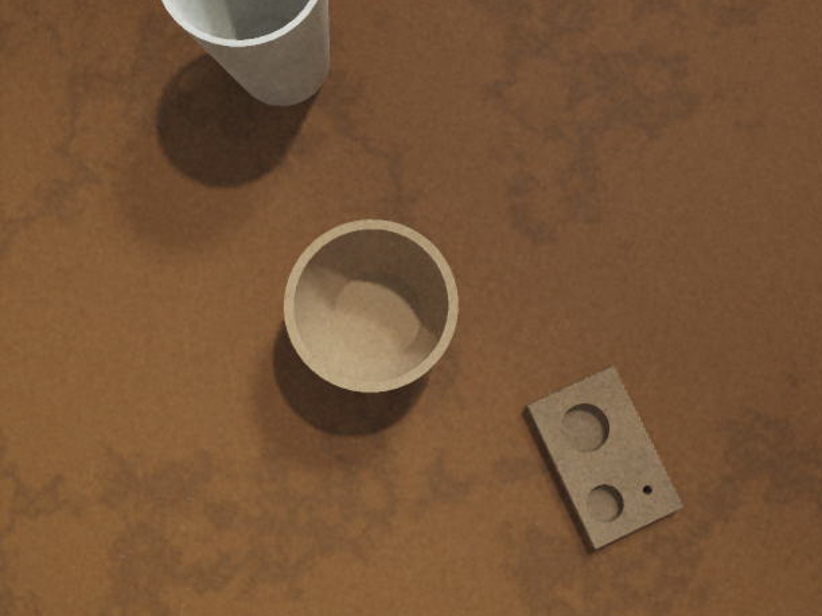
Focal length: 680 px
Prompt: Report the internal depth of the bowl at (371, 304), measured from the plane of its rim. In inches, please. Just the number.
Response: 1.6

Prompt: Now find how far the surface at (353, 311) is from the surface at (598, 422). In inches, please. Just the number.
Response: 5.9

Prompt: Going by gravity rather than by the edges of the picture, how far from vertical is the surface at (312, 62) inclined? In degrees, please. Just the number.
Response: 8

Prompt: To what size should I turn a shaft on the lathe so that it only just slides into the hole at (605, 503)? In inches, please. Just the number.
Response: 0.8

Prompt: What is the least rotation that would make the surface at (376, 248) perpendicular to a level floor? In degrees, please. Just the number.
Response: 21

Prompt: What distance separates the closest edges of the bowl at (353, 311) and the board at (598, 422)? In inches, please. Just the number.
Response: 2.3

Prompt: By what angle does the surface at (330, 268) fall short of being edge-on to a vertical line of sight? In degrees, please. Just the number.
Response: 22

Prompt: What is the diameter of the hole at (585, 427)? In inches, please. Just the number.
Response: 1.0

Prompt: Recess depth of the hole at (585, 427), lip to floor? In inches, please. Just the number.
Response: 0.3

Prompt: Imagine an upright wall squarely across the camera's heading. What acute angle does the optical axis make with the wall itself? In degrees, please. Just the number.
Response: 8

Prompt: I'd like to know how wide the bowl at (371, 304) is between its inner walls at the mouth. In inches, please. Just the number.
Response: 3.0

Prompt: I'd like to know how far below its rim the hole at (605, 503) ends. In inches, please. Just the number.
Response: 0.3

